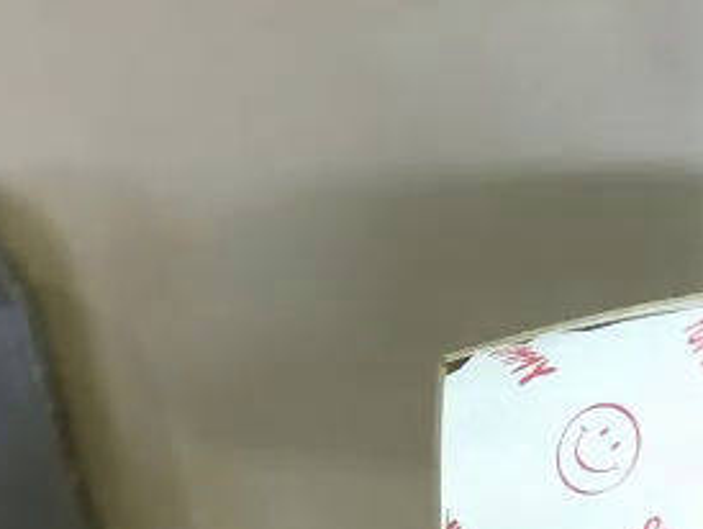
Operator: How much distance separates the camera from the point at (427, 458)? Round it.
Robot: 26 centimetres
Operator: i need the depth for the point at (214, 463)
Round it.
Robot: 26 centimetres
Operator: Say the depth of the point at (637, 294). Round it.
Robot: 25 centimetres
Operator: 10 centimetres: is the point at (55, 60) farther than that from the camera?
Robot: yes
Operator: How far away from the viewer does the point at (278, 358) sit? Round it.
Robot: 25 centimetres
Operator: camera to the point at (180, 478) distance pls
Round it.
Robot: 26 centimetres
